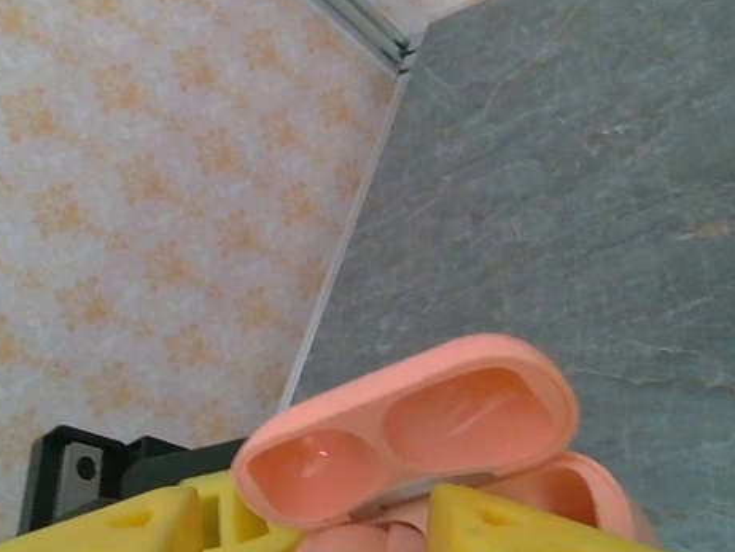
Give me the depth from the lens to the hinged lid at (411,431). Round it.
10 cm
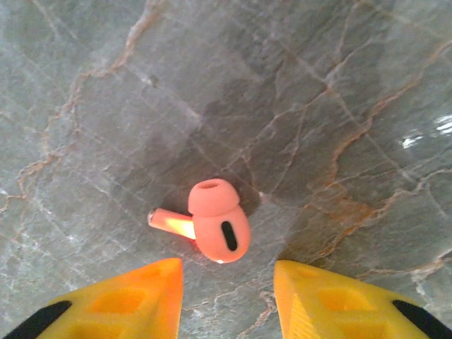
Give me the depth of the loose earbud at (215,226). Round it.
8 cm
